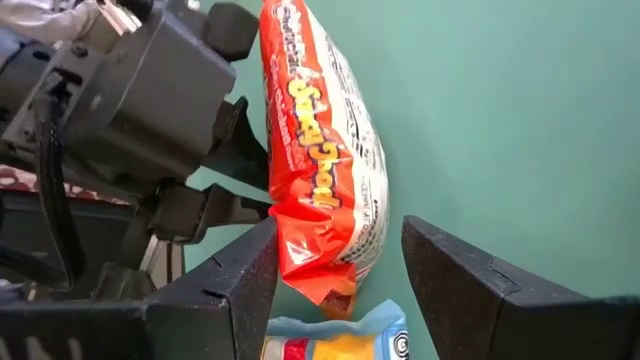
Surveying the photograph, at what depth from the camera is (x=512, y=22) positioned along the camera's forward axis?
0.529ft

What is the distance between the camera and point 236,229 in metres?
0.266

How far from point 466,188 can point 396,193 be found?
38 millimetres

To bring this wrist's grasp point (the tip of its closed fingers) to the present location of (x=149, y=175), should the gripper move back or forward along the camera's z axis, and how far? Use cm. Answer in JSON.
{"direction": "forward", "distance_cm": 2.9}

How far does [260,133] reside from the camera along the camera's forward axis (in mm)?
271

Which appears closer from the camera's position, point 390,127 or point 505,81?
point 505,81

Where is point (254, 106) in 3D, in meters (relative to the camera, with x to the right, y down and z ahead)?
(-0.057, -0.065, 0.285)

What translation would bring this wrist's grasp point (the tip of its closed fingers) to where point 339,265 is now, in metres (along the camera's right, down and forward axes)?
(-0.003, 0.011, 0.005)

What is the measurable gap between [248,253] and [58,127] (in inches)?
4.66

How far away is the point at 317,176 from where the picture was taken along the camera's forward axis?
0.112 m

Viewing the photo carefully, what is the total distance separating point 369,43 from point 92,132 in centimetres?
17.3

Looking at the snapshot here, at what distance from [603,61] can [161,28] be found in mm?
178

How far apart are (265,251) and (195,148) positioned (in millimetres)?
64

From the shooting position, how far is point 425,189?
0.174 metres

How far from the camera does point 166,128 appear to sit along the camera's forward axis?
120 millimetres

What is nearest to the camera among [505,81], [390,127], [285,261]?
[285,261]

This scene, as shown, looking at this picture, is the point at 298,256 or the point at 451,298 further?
the point at 298,256

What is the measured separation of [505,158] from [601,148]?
0.034 m

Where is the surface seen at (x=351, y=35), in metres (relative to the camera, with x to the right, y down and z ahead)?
(0.023, -0.104, 0.232)

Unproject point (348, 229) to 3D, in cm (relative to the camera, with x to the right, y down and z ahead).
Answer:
(1.0, 1.6, 10.9)

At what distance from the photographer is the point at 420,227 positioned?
0.094 m

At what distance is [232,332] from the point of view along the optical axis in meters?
0.062

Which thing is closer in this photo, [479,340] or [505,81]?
[479,340]

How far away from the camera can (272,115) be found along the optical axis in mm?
124

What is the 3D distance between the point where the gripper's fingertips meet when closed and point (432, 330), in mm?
37

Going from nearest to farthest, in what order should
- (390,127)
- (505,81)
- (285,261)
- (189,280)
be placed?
(189,280) < (285,261) < (505,81) < (390,127)

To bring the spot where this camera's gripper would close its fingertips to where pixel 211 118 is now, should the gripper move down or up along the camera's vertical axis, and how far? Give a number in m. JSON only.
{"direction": "up", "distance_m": 0.044}
